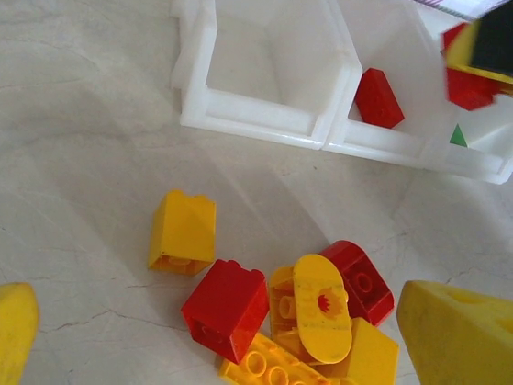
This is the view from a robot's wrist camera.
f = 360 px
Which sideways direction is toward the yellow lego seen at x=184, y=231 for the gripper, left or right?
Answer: left
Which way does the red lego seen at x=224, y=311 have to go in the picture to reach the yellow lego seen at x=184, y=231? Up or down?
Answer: up
